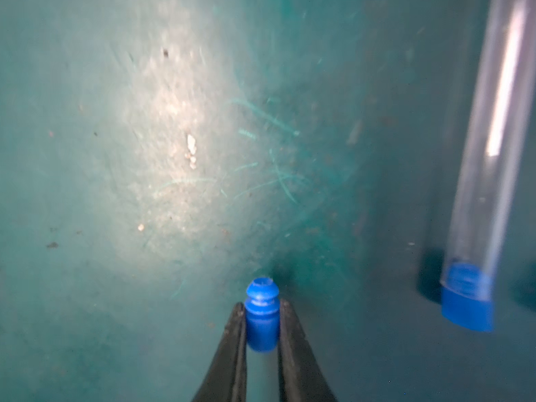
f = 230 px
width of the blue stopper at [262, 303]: 1.2 cm
